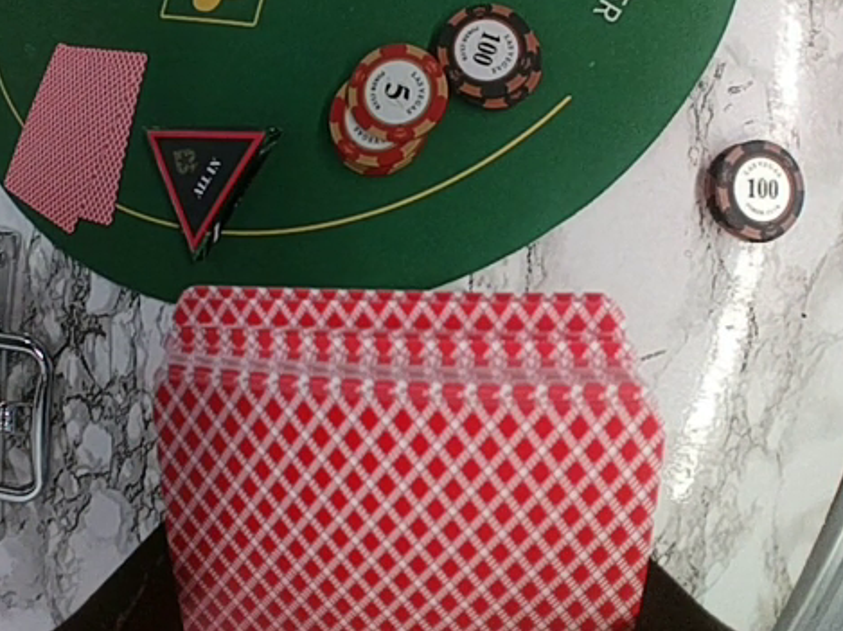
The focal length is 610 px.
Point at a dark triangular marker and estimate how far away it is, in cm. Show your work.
Position in the image: (209, 168)
Edges: (208, 130), (208, 236)
Apparent span = 236 - 130 = 106 px
Actual span ~ 4.7 cm
Depth = focal length * actual span / apparent span = 610 * 4.7 / 106 = 27.0 cm
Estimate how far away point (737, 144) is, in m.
0.222
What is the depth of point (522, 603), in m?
0.060
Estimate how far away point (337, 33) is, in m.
0.259
